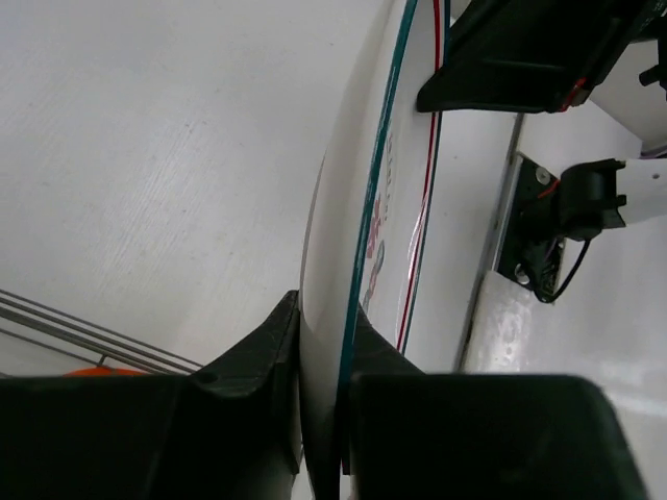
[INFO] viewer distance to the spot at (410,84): 18cm
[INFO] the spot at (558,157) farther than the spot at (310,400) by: 57cm
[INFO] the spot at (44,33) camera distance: 39cm
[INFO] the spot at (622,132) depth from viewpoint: 74cm
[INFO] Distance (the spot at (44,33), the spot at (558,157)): 70cm
